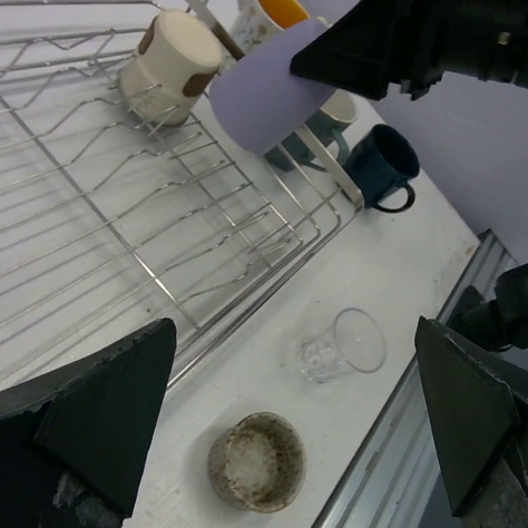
1. At what distance from the camera does the dish rack at (100, 222) appear?
(a) 0.38 m
(b) 0.19 m
a
2. To pick up the speckled cup at (256, 459), how wide is it across?
(a) 0.02 m
(b) 0.08 m
(c) 0.04 m
(d) 0.01 m
b
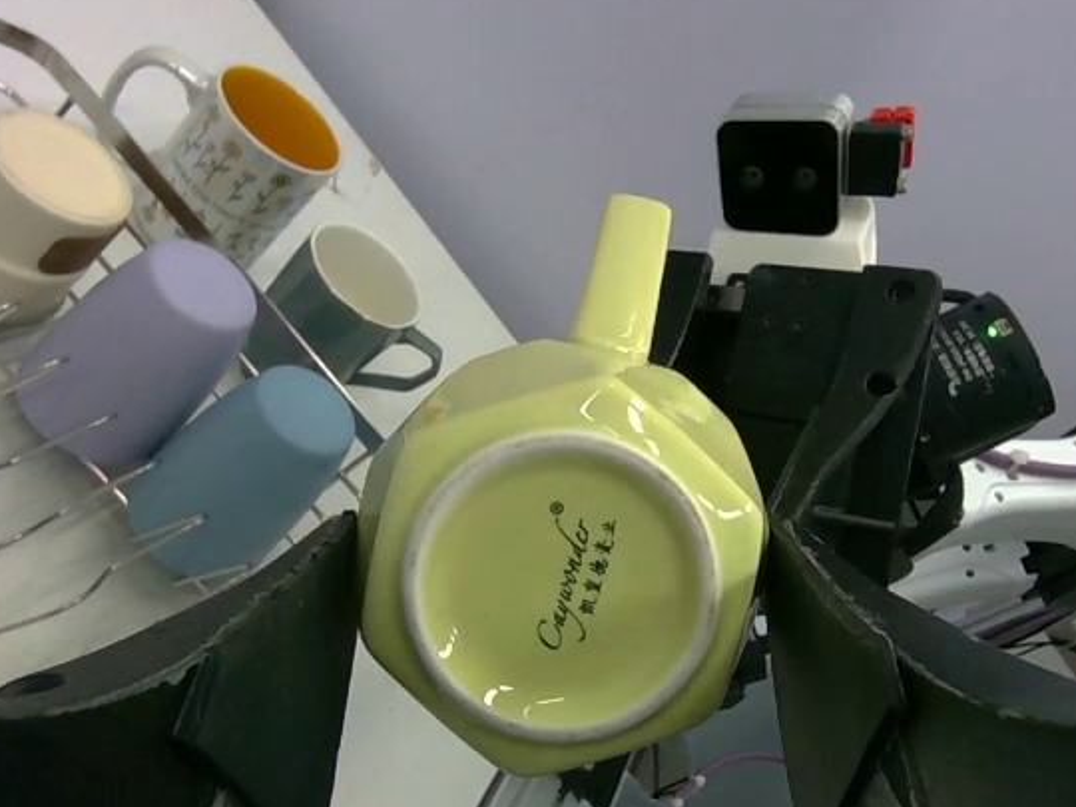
3. At what distance from the camera does the lavender cup at (146, 343) appear?
(a) 0.17 m
(b) 0.24 m
(c) 0.35 m
c
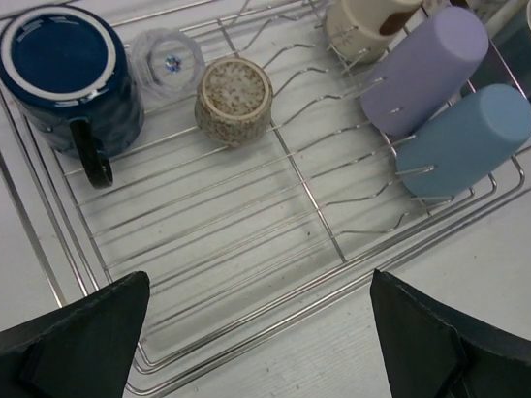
4. At what distance from the camera does the dark blue cup at (61, 58) appear?
(a) 0.15 m
(b) 0.26 m
b
